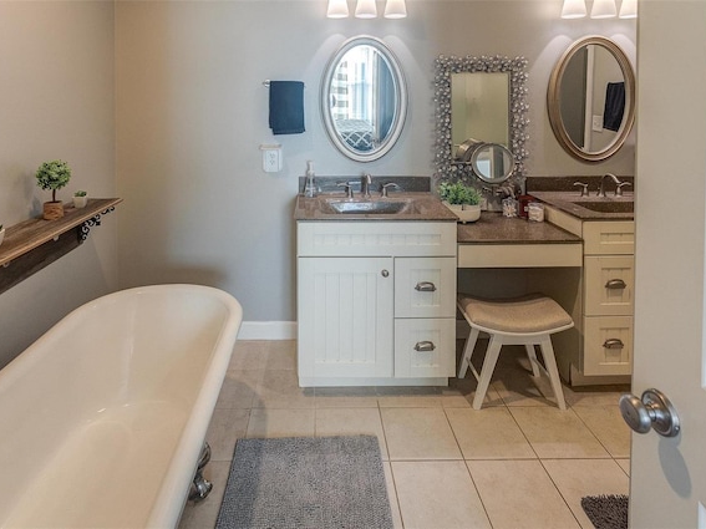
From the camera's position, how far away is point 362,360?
2878mm

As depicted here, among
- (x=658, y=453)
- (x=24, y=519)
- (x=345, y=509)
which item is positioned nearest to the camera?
(x=658, y=453)

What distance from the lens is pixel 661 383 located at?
2.45 feet

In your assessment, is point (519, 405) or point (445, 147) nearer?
point (519, 405)

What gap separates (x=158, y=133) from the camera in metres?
3.46

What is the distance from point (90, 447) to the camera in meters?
2.07

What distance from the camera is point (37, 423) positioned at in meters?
1.85

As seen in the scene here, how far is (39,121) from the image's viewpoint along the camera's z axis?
8.10ft

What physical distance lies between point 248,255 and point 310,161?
69 cm

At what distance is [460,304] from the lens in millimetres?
2896

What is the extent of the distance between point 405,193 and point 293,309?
988 mm

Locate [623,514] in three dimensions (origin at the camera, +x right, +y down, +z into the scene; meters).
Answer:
(0.91, 0.84, 2.01)

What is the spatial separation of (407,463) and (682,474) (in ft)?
5.65

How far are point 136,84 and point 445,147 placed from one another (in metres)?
1.83

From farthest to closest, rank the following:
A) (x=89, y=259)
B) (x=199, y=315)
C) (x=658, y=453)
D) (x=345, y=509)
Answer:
(x=89, y=259)
(x=199, y=315)
(x=345, y=509)
(x=658, y=453)

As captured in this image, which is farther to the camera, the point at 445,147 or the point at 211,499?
the point at 445,147

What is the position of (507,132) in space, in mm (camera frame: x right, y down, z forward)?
(899, -769, 3464)

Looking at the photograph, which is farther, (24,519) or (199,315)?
(199,315)

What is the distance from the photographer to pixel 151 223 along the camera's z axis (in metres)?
3.54

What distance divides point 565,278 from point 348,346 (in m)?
1.18

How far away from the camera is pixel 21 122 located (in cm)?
231

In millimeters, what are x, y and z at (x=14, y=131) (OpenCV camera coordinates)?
(-1295, -509, 2246)

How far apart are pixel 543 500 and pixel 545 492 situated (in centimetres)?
6
